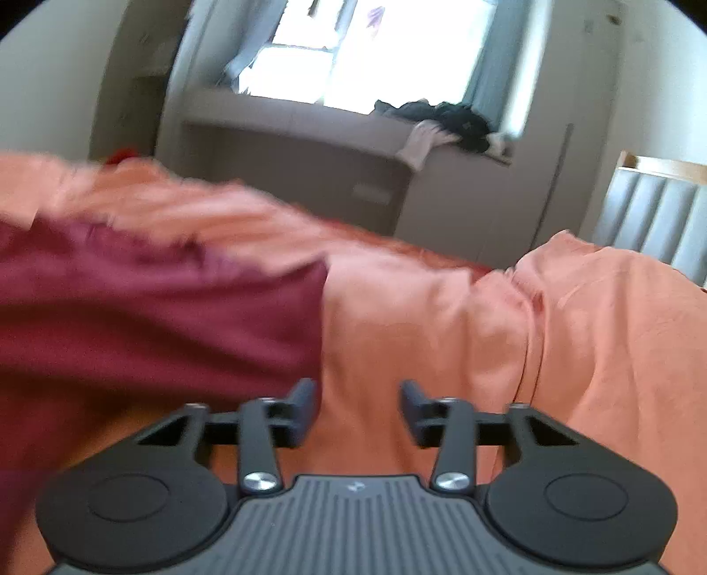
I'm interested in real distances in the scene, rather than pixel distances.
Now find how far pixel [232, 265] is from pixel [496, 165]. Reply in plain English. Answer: The straight-line distance between pixel [496, 165] and pixel [232, 265] is 1.543 m.
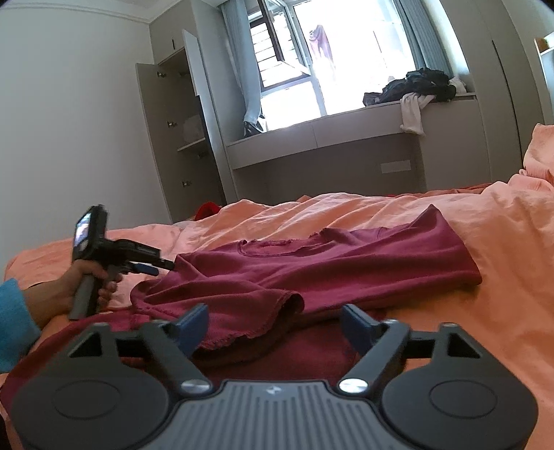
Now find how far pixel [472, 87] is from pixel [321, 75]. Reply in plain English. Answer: The straight-line distance between pixel [321, 75] and pixel [472, 87] is 1.501 m.
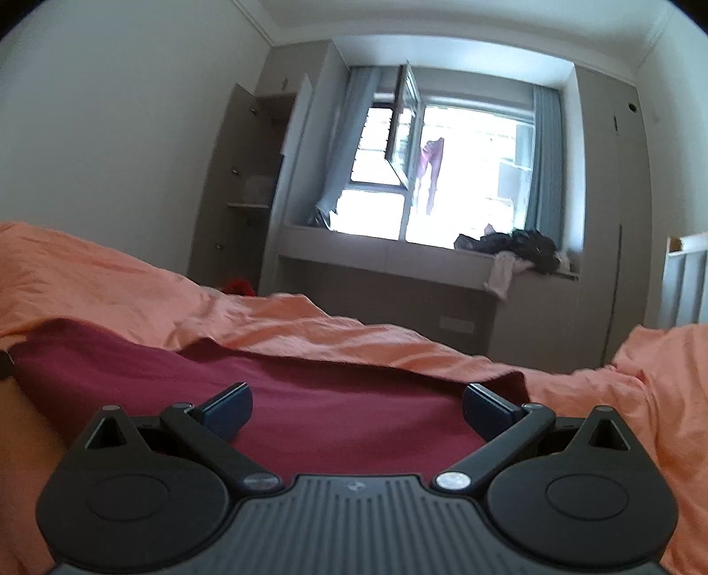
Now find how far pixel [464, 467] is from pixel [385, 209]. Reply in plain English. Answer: The straight-line distance between pixel [385, 209] and pixel [464, 467] is 2.635 m.
